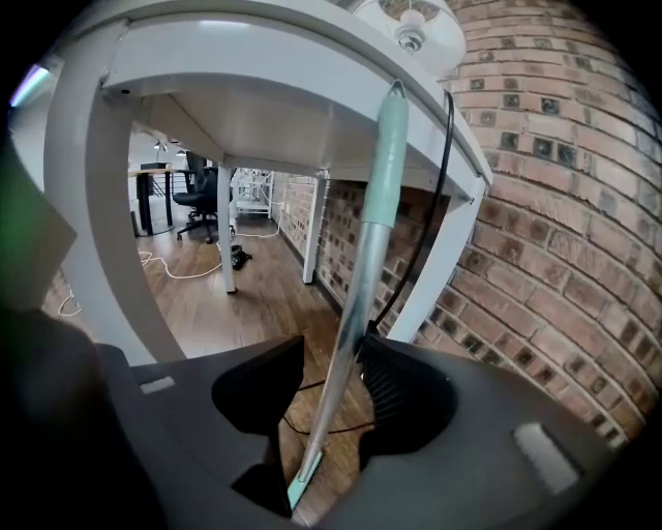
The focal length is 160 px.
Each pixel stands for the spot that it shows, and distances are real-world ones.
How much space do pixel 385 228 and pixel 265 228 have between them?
2256 millimetres

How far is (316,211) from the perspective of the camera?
0.88 meters

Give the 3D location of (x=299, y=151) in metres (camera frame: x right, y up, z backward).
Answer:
(-0.099, 0.328, -0.406)

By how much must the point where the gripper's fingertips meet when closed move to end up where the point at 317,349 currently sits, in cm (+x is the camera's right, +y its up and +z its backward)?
(-6.2, -33.9, -53.2)

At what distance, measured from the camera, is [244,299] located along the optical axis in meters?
0.81

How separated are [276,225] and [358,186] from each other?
1746 mm

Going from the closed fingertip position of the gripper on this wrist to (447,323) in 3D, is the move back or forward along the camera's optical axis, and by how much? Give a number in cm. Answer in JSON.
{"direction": "forward", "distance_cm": 25.4}

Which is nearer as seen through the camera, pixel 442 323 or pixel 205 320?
pixel 442 323

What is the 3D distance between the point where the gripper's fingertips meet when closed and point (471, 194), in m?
0.33

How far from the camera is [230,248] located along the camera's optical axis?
0.74 m

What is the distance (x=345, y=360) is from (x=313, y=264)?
94.3 cm

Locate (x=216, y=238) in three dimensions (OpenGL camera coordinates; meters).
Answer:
(-1.253, 0.245, -1.457)

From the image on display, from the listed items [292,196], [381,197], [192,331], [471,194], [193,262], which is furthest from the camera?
[292,196]

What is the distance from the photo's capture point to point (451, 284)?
354mm

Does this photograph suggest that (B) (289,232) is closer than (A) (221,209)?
No

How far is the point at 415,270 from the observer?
450 mm

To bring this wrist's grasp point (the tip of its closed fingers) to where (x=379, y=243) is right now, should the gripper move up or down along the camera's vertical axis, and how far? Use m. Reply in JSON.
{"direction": "up", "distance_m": 0.064}

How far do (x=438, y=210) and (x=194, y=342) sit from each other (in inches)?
40.05

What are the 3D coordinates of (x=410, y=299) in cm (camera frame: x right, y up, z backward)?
(19.5, -9.7, -36.4)

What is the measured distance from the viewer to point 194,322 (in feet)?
1.91

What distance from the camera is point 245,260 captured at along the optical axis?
3.944 ft

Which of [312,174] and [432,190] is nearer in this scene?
[432,190]

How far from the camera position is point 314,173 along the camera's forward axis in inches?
30.59

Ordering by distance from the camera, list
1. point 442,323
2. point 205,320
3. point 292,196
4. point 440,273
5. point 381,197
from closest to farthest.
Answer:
point 381,197, point 440,273, point 442,323, point 205,320, point 292,196

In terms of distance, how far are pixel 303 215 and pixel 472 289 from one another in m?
1.17

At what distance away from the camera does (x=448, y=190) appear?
0.24 metres

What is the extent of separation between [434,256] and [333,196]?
26.01 inches
